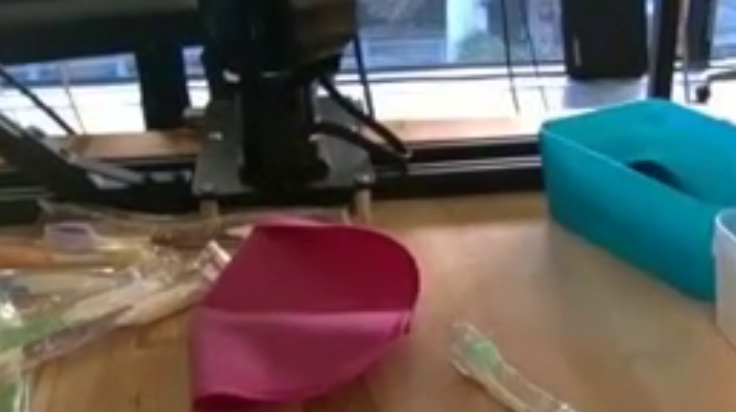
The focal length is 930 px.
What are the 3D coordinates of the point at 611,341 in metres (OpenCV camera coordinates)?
(0.138, 0.077, 0.512)

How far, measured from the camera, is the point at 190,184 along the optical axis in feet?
2.29

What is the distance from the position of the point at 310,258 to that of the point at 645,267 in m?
0.21

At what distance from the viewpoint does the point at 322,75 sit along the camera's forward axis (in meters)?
0.69

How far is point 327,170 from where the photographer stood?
703mm

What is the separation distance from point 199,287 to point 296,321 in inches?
3.81

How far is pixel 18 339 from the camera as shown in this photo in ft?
1.74

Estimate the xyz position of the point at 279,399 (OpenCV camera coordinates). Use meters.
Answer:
(-0.040, 0.091, 0.446)

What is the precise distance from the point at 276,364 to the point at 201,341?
48 mm

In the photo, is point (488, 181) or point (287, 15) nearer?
point (287, 15)

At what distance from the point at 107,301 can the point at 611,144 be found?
0.37m

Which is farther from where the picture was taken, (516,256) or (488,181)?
(488,181)

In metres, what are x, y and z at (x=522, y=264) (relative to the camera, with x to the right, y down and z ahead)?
(0.102, 0.038, 0.604)

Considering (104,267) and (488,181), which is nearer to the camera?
(104,267)

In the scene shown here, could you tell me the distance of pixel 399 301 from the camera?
52.7 centimetres

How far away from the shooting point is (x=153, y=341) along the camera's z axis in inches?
21.07

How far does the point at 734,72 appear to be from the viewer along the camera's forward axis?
3482 millimetres

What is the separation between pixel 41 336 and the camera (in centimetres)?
53.2

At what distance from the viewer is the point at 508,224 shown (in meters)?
0.66

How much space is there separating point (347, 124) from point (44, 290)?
0.28 m

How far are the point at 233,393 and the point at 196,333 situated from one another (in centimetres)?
6.9
